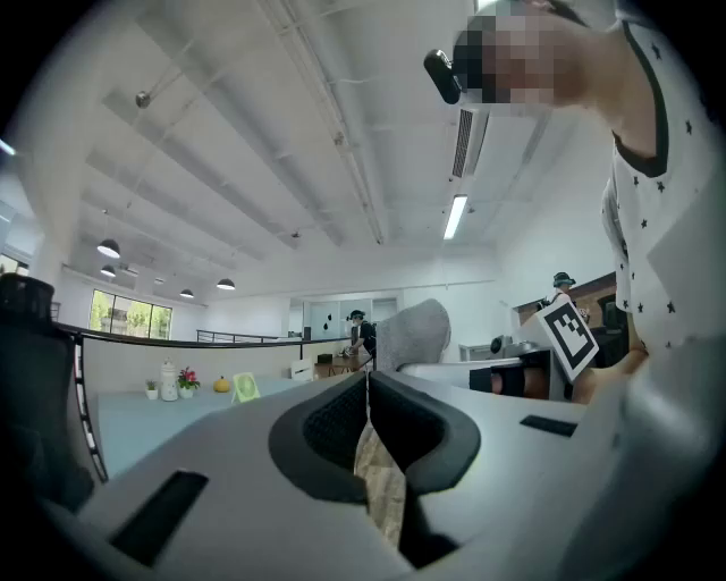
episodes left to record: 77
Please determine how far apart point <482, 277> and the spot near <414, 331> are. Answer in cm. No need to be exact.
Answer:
About 450 cm, straight-line.
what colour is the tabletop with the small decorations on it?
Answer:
The tabletop is light blue.
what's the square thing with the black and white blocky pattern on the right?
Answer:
It's a fiducial marker, the kind used for tracking.
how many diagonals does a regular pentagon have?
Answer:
A regular pentagon has five diagonals.
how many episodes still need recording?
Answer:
77 episodes
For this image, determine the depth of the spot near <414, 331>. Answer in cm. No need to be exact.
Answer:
Depth: 15 cm.
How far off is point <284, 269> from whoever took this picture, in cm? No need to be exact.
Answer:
Close to 501 cm.
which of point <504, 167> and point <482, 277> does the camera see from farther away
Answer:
It would be point <482, 277>.
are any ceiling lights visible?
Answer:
Yes, several.
